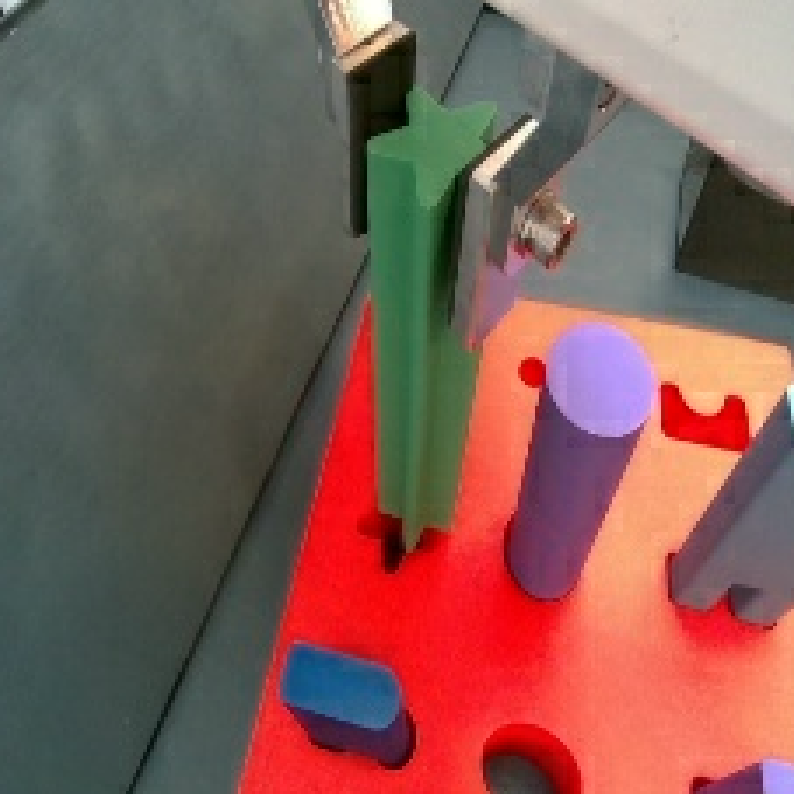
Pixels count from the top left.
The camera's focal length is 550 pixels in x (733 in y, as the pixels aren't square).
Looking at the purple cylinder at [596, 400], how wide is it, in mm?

29mm or so.

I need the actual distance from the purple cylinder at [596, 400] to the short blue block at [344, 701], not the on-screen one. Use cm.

10.7cm or so.

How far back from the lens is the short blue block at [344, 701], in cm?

About 17.7cm from the camera.

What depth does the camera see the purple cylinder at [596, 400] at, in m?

That's 0.163m.

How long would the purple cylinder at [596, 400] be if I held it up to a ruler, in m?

Approximately 0.098m.

